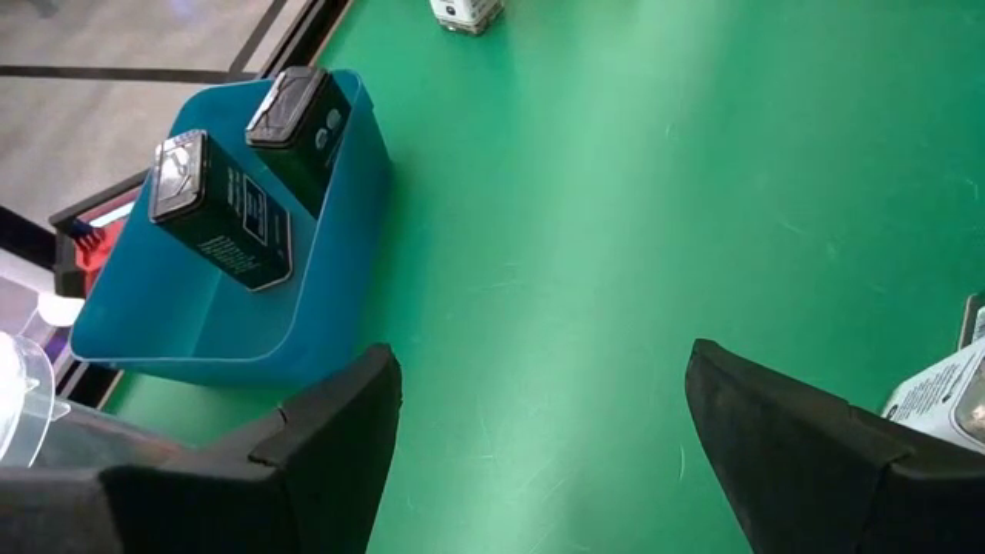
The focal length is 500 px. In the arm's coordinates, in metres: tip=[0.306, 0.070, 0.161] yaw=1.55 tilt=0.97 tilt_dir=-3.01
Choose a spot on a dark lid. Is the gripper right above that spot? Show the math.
Dark lid: at (279, 116)
Spot straight below the gripper: (587, 503)
Error right in the image: about -0.140 m
Error up in the image: about 0.178 m
Image right, in the arm's axes = (cos(yaw), sin(yaw)) = (cos(1.55), sin(1.55)) = (0.021, 1.000)
Image up, in the arm's axes = (-sin(yaw), cos(yaw)) = (-1.000, 0.021)
Move = error right * image right + error up * image up = -0.140 * (0.021, 1.000) + 0.178 * (-1.000, 0.021) = (-0.181, -0.136) m
Goal = tip + move = (0.306, 0.070) + (-0.181, -0.136) = (0.125, -0.066) m
Distance to move = sqrt((-0.181)^2 + (-0.136)^2) = 0.226 m
Lined up (within 0.02 m)? 0.226 >= 0.02, so no
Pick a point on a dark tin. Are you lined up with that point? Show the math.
Dark tin: at (213, 208)
Spot straight below the gripper: (587, 503)
Error right in the image: about -0.177 m
Error up in the image: about 0.132 m
Image right, in the arm's axes = (cos(yaw), sin(yaw)) = (cos(1.55), sin(1.55)) = (0.021, 1.000)
Image up, in the arm's axes = (-sin(yaw), cos(yaw)) = (-1.000, 0.021)
Move = error right * image right + error up * image up = -0.177 * (0.021, 1.000) + 0.132 * (-1.000, 0.021) = (-0.136, -0.174) m
Goal = tip + move = (0.306, 0.070) + (-0.136, -0.174) = (0.170, -0.104) m
Distance to move = sqrt((-0.136)^2 + (-0.174)^2) = 0.221 m
Lined up (within 0.02 m)? 0.221 >= 0.02, so no
